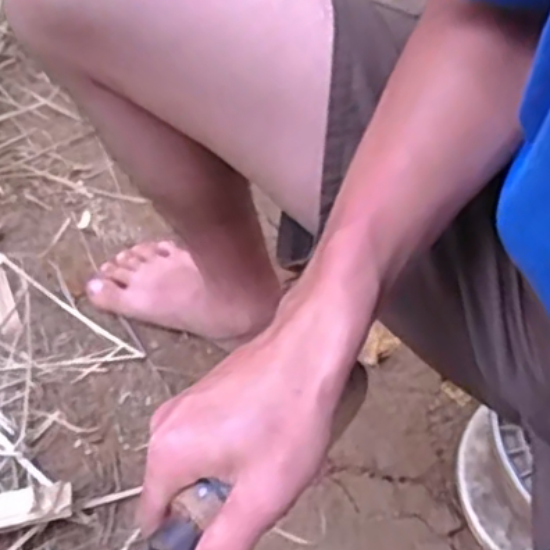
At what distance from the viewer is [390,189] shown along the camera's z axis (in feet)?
1.34

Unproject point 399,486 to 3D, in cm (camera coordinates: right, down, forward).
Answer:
(11.8, 20.3, 81.0)

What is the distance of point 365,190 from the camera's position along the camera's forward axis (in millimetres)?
414

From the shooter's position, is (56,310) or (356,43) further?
(56,310)

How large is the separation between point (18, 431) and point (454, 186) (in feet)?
1.84

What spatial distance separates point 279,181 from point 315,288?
0.15 metres

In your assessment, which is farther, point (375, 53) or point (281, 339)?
point (375, 53)

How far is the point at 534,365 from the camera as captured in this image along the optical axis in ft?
1.61

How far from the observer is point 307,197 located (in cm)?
53.1

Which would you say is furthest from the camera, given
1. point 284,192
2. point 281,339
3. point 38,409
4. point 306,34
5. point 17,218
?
point 17,218

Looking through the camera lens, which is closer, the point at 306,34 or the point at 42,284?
the point at 306,34

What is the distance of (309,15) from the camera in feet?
1.60

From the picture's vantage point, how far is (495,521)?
769 mm

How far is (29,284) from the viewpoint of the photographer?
0.87 meters

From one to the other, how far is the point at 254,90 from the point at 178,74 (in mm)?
46

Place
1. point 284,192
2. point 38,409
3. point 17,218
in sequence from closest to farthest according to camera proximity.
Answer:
point 284,192
point 38,409
point 17,218

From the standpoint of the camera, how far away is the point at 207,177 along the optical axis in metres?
0.62

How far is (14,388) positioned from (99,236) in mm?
194

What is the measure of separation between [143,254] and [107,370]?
0.13 meters

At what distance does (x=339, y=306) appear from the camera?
0.39 m

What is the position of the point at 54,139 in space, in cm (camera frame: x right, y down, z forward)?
(-26.4, -16.2, 97.9)

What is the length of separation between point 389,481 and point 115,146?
42.8 centimetres

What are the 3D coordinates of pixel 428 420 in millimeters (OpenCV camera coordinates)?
(150, 143, 834)
